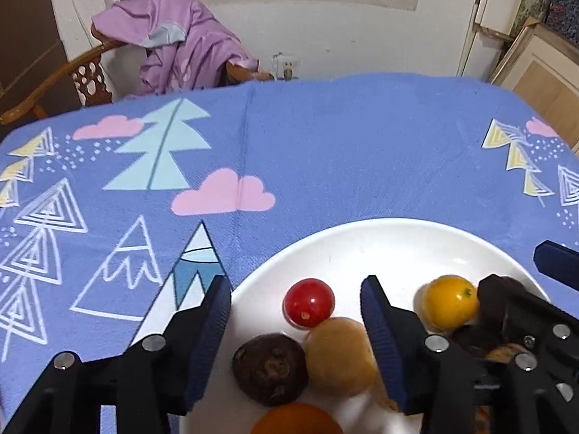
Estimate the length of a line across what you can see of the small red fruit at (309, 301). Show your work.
Actual size: about 3.1 cm
Endpoints: (285, 318), (330, 287)
Size in pixels = sqrt((330 - 285)^2 + (318 - 287)^2) = 55 px
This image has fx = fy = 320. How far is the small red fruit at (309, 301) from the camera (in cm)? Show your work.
Distance = focal length * actual size / size in pixels = 320 * 3.1 / 55 = 18.0 cm
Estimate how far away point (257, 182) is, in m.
0.271
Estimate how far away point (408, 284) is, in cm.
20.3
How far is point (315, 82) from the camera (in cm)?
38.0
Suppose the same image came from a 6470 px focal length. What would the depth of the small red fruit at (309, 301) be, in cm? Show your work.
Distance = focal length * actual size / size in pixels = 6470 * 3.1 / 55 = 364.7 cm
